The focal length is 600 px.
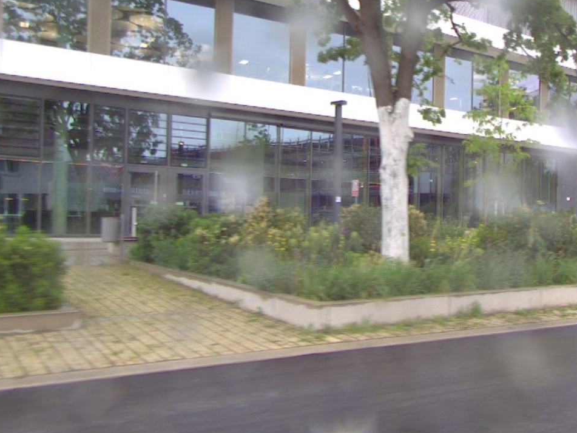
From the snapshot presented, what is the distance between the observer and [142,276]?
1082 centimetres

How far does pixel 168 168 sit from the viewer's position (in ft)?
76.6

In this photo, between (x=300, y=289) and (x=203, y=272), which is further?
(x=203, y=272)

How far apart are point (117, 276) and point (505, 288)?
258 inches

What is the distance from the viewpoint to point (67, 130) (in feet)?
112

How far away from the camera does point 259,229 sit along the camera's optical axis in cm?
1155

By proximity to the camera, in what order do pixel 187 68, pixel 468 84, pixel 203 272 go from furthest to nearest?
pixel 187 68
pixel 468 84
pixel 203 272

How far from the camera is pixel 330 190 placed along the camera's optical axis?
61.6ft

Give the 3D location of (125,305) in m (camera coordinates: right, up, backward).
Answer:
(-2.17, -1.14, -8.17)

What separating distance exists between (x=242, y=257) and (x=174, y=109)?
14.7 m

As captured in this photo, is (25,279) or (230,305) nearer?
(25,279)

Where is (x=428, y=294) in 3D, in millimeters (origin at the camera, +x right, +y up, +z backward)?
(1882, -1008, -7929)

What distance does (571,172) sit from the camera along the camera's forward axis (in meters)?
36.4

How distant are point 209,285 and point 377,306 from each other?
10.2 ft

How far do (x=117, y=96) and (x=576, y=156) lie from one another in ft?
93.0

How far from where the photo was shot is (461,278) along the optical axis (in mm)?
8545

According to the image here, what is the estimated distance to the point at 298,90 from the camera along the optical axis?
24932mm

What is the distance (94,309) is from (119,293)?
136 cm

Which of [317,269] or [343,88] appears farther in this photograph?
[343,88]

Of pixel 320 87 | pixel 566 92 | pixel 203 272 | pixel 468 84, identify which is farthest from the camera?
pixel 320 87

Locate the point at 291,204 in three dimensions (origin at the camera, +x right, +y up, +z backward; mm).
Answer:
(76, 231, -12369)

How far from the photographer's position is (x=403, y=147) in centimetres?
1131

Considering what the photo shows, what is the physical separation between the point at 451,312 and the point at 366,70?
5.17 meters
